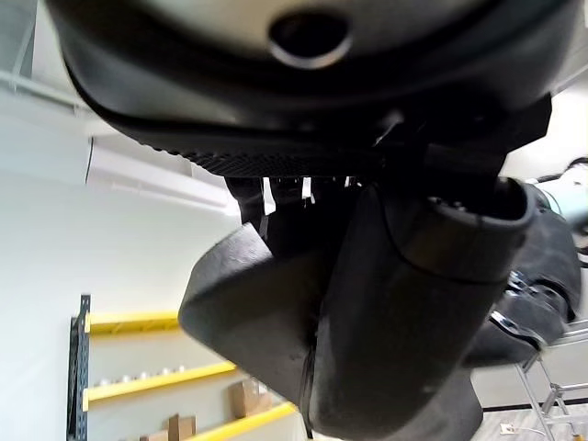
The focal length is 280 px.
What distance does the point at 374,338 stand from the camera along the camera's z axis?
7.7 centimetres

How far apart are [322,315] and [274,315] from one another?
21 millimetres

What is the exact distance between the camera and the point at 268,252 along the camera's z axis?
0.336 feet

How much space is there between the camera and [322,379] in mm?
94

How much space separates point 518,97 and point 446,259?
3.4 cm

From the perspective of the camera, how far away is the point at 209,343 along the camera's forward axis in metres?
0.121

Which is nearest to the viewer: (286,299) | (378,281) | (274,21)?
(274,21)

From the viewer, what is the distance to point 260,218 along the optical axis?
11.9 cm

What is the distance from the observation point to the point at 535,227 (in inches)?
6.02

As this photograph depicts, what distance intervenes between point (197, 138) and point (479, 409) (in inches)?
8.12

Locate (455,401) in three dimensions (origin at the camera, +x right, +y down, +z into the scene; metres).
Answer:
(0.078, 0.090, 0.148)

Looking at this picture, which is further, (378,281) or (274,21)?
(378,281)

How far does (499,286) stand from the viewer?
0.066 metres

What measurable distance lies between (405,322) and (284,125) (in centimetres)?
5.7

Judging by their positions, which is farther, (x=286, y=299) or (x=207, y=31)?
(x=286, y=299)

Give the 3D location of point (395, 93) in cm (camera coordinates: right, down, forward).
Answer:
(1.7, -2.7, 5.5)

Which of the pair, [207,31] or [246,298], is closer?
[207,31]

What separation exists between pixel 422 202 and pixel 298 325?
7.2cm

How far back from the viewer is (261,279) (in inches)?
4.08

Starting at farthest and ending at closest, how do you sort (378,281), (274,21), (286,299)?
(286,299), (378,281), (274,21)

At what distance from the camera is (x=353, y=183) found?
3.49 inches

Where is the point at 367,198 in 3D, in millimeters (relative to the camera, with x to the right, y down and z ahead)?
(15, -8, 69)
